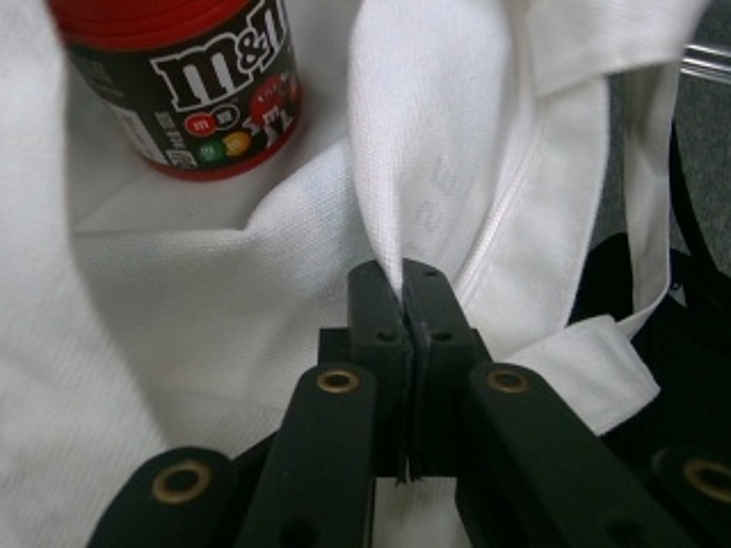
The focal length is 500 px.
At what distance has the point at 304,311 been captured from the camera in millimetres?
123

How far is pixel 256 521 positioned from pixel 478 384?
3.5 centimetres

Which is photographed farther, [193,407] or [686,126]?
[686,126]

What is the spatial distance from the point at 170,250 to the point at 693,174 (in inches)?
37.96

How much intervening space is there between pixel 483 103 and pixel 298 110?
0.238 feet

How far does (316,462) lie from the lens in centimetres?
5.6

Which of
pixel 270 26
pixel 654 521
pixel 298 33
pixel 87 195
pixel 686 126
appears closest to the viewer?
pixel 654 521

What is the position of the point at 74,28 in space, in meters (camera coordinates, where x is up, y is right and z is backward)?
(0.057, -0.068, -0.111)

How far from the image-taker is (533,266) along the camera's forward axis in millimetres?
133

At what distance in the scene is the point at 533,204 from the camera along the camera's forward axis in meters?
0.142

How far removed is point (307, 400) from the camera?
0.066 meters

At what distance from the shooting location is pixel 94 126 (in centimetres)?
17.7

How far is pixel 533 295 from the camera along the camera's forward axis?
0.129 meters

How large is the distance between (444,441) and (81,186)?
15.4cm

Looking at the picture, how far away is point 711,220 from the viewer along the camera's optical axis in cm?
81.8

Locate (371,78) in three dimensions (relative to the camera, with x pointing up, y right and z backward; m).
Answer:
(0.039, 0.001, -0.100)

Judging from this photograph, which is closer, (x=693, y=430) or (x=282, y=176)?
(x=282, y=176)
